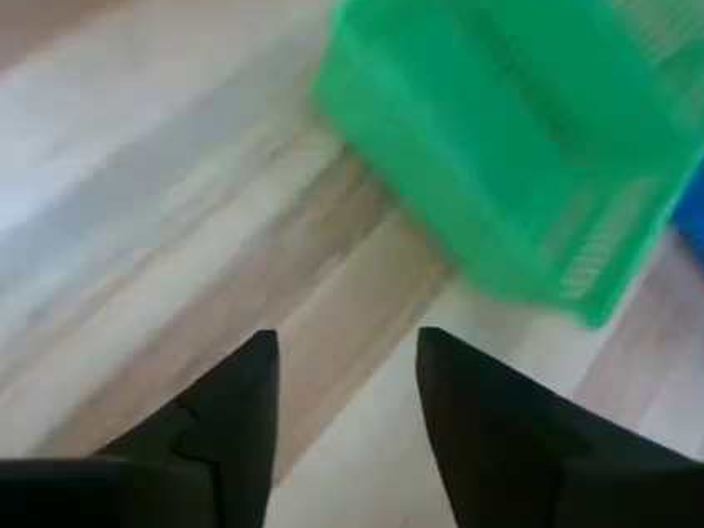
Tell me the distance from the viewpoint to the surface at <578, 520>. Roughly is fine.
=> 2 in.
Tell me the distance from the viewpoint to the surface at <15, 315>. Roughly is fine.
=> 6 in.
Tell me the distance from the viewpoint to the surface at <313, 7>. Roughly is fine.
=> 9 in.
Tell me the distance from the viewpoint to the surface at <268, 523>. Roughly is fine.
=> 8 in.
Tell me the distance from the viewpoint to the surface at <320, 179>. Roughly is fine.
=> 9 in.
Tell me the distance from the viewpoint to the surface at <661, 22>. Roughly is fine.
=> 13 in.
